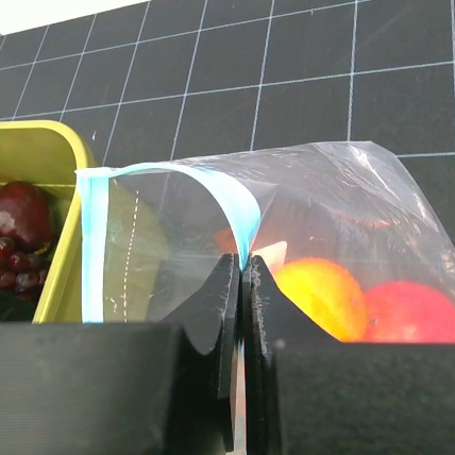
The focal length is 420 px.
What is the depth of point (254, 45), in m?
0.531
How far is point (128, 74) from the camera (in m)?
0.593
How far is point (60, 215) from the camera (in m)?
0.488
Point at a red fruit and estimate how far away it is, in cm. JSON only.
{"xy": [15, 211], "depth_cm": 44.1}
